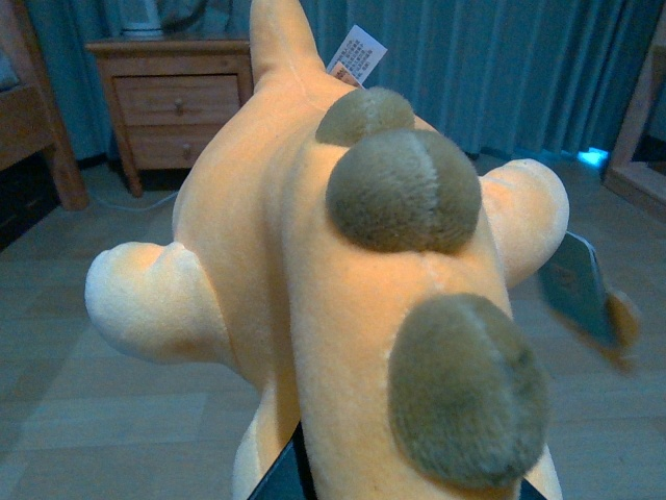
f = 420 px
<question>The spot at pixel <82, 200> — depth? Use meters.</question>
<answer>about 1.359 m</answer>
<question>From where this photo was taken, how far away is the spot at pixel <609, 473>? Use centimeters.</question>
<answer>about 62.4 cm</answer>
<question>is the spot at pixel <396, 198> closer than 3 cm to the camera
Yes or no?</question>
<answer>no</answer>
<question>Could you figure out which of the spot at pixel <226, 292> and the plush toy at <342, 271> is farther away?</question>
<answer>the spot at pixel <226, 292></answer>
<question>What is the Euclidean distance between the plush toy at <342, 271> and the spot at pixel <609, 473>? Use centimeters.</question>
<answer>about 77.1 cm</answer>
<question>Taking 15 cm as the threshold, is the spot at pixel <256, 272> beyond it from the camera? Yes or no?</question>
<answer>no</answer>
